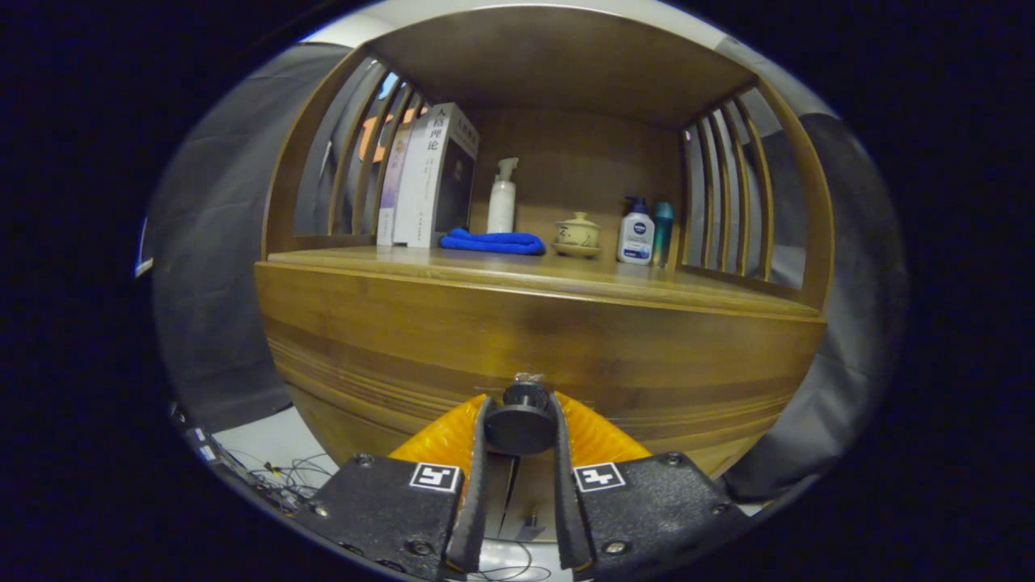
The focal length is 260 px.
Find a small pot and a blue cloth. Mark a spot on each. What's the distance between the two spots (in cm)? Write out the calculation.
Small pot: pixel (576, 231), depth ≈ 39.5 cm
Blue cloth: pixel (515, 243), depth ≈ 34.6 cm
Offset across the image ≈ 10.1 cm
Depth offset = 39.5 − 34.6 = 4.9 cm
Total distance = √(offset across the image² + depth offset²) = √(10.1² + 4.9²) = 11.2 cm
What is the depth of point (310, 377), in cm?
17.3
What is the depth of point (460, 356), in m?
0.149
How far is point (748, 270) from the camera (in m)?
0.253
